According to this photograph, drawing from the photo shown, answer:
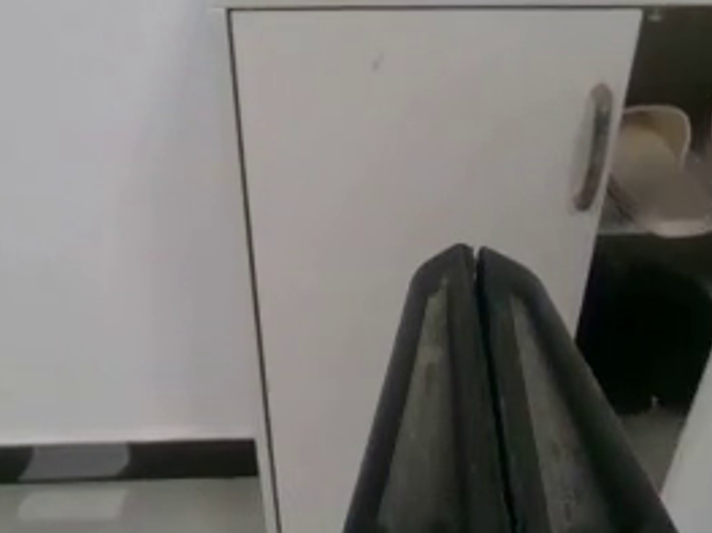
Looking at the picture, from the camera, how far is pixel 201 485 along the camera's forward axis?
3.746 feet

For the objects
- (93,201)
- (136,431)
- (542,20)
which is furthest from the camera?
(136,431)

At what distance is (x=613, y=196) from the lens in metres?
0.70

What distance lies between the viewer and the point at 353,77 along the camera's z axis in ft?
1.77

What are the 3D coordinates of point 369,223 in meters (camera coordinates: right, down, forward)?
(0.010, -0.029, 0.607)

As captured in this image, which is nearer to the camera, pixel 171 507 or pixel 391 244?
pixel 391 244

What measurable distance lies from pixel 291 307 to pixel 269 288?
24mm

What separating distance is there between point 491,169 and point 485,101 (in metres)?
0.05

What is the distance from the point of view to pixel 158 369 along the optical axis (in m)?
1.05

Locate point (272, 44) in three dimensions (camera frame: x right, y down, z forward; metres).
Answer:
(-0.048, -0.129, 0.524)

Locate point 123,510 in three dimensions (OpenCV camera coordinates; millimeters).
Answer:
(-293, 309, 1112)

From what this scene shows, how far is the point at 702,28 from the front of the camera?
793mm

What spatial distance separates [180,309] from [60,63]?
0.30 metres

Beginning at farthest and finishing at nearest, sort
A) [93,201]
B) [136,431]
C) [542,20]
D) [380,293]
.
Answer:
[136,431], [93,201], [380,293], [542,20]

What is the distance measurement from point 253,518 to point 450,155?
0.68m

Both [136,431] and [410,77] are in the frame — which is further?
[136,431]

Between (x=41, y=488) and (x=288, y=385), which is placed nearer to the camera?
(x=288, y=385)

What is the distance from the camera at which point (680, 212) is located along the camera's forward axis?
689 millimetres

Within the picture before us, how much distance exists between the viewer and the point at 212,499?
1.12 metres

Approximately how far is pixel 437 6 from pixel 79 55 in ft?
1.34

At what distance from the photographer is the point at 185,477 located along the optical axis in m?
1.15

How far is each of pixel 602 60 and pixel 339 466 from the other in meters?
0.41

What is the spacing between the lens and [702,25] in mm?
792
